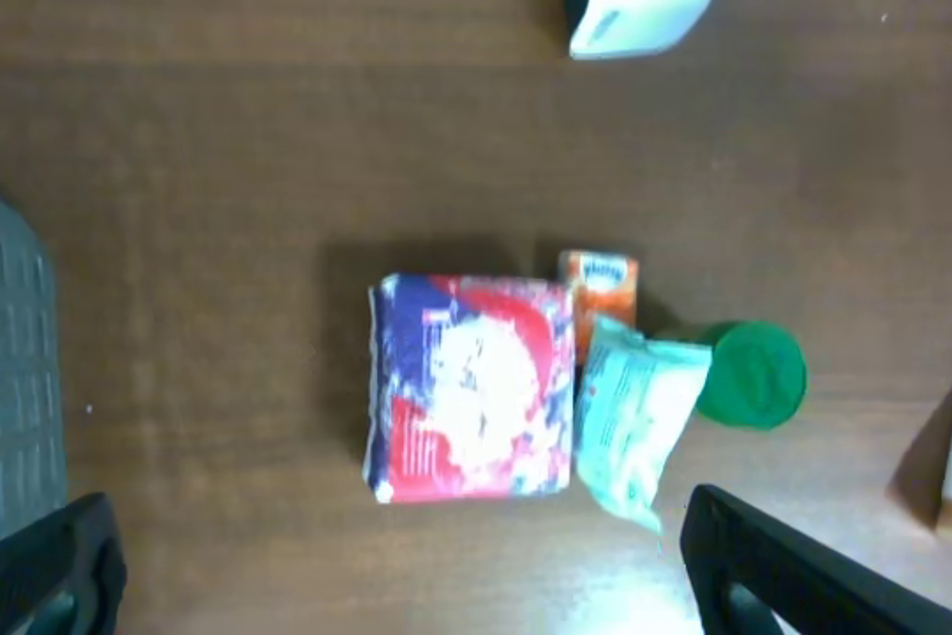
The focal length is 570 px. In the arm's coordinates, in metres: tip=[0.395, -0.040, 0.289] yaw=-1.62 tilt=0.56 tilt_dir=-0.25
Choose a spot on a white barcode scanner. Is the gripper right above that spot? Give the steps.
White barcode scanner: pixel (621, 27)
Where the gripper would land: (350, 407)
Gap right in the picture ≈ 0.181 m
Gap up in the picture ≈ 0.264 m
Picture right, in the arm's axes = (cos(yaw), sin(yaw)) = (cos(-1.62), sin(-1.62)) = (-0.049, -0.999)
Picture up, in the arm's axes = (-sin(yaw), cos(yaw)) = (0.999, -0.049)
Move = gap right × picture right + gap up × picture up = 0.181 × (-0.049, -0.999) + 0.264 × (0.999, -0.049) = (0.255, -0.194) m
Target = tip + move = (0.395, -0.040) + (0.255, -0.194) = (0.650, -0.234) m
Length of the move = √(0.255² + (-0.194)²) = 0.320 m
Lined up (within 0.02 m)? 0.320 ≥ 0.02, so no
